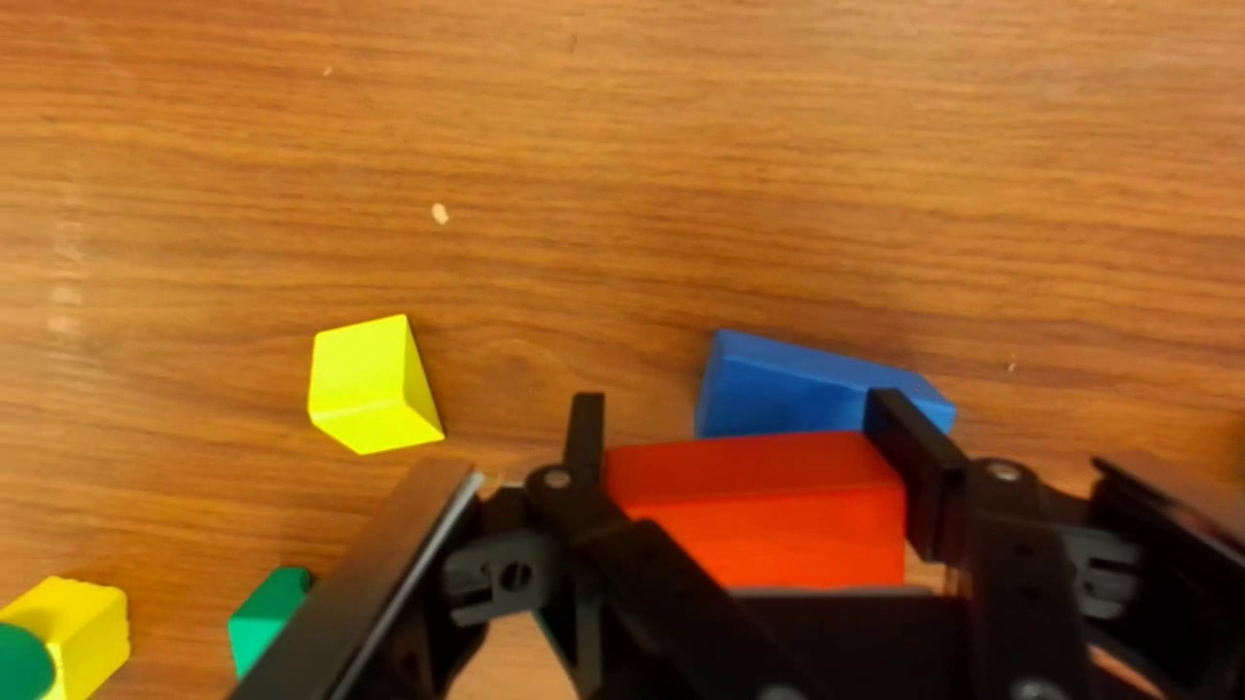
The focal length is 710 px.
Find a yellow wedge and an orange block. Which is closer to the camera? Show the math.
Yellow wedge: pixel (368, 383), depth ≈ 20.3 cm
Orange block: pixel (778, 536), depth ≈ 14.7 cm
Depths: 14.7 < 20.3
Closer: orange block
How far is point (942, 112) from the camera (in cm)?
19.2
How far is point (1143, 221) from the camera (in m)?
0.195
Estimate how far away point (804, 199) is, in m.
0.201
